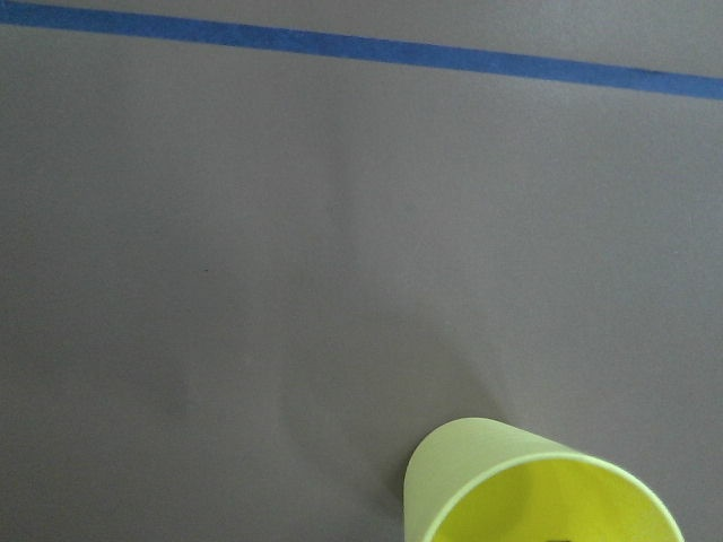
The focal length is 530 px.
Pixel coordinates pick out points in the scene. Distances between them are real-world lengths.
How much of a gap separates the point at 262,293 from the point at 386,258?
0.054 m

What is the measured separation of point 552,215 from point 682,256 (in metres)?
0.061

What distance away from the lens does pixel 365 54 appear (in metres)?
0.225

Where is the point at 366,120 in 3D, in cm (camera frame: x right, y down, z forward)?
(0.2, -6.6, 22.4)

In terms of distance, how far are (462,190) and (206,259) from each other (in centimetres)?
11.2

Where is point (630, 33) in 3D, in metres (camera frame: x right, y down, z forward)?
(0.120, -0.107, 0.233)

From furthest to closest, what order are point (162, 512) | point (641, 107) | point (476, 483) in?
point (641, 107) → point (162, 512) → point (476, 483)

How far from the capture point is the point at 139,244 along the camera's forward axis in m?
0.216

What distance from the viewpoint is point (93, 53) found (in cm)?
21.9

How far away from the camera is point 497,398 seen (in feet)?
0.730

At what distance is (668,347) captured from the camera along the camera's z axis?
0.228 meters

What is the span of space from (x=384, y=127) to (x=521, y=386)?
0.410 feet

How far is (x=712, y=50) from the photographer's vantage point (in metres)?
0.235

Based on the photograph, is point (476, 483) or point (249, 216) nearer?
point (476, 483)

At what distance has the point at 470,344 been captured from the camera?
223 millimetres

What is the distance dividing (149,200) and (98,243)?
2.7 cm

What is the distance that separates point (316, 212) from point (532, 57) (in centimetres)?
11.7

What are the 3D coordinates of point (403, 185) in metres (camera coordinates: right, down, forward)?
(0.018, -0.038, 0.224)

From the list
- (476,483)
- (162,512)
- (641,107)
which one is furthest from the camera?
(641,107)

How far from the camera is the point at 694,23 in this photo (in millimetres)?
235

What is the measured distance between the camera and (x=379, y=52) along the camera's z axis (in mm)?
225

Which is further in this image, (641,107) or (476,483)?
(641,107)
